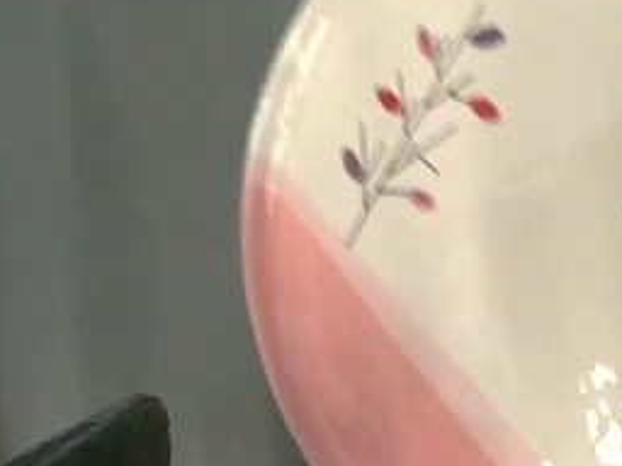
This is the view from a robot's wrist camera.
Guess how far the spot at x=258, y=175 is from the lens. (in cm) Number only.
35.0

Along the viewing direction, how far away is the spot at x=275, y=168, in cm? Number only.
34.9

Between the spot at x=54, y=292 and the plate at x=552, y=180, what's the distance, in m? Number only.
0.312

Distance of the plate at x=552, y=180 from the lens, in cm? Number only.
25.8

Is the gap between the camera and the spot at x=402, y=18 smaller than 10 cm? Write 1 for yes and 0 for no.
0

